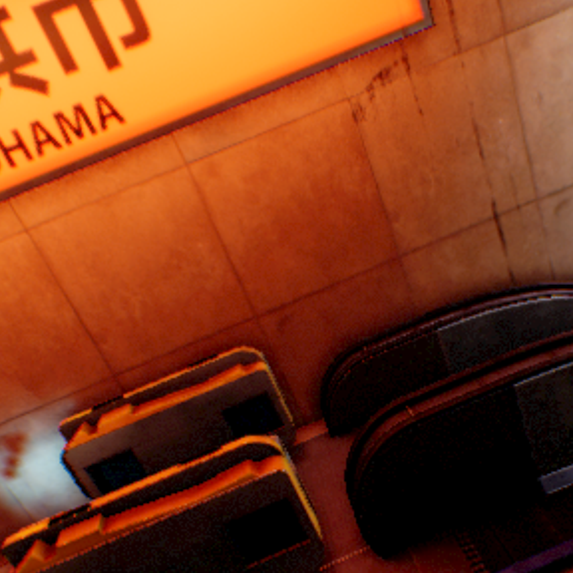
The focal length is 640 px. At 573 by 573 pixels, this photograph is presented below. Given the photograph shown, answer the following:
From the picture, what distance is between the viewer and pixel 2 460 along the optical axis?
6496 mm

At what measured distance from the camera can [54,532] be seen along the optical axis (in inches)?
168

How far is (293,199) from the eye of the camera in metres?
6.13

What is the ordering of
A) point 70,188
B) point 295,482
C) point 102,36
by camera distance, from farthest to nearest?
1. point 70,188
2. point 102,36
3. point 295,482

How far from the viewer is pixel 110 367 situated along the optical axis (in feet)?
20.9

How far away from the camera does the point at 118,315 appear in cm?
625

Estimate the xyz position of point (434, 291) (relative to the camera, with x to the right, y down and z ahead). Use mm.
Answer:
(1533, 78, 6479)

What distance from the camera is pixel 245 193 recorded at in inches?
240

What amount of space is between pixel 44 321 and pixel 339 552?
3.46 m

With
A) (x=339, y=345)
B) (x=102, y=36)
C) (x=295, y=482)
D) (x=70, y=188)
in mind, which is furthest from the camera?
(x=339, y=345)

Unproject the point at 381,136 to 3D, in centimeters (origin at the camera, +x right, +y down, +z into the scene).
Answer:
(89, -130, 607)

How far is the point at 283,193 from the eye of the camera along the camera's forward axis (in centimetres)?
611

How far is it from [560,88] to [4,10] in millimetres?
4619

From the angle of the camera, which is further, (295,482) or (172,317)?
(172,317)

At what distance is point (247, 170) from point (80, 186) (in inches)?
55.9

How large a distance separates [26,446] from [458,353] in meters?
4.38

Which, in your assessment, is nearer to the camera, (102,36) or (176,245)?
(102,36)

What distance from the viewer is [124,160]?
5.93m

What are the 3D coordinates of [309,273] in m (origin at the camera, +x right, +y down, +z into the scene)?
(0.25, -0.08, 6.32)

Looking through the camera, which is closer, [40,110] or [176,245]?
[40,110]

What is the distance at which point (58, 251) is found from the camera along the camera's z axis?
6066 millimetres

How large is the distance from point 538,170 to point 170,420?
167 inches

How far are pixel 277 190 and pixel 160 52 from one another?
139cm
